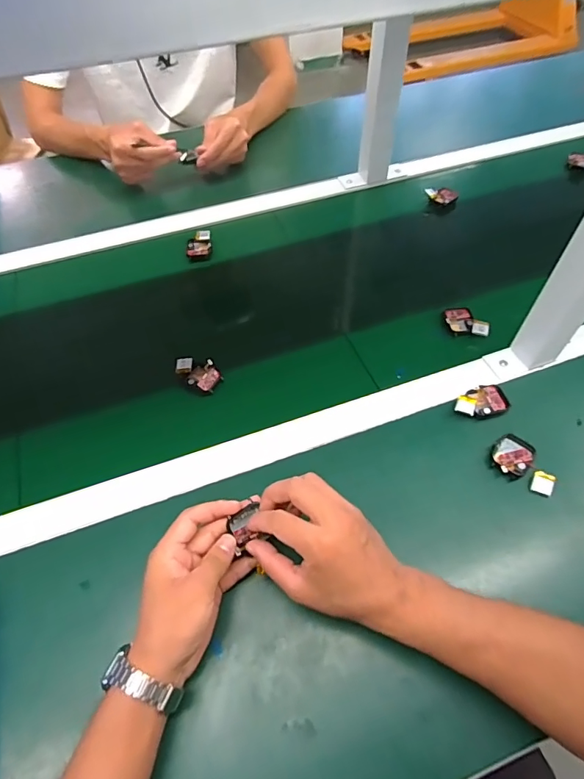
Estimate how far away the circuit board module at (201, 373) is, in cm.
55.3
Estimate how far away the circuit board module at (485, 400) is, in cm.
50.5
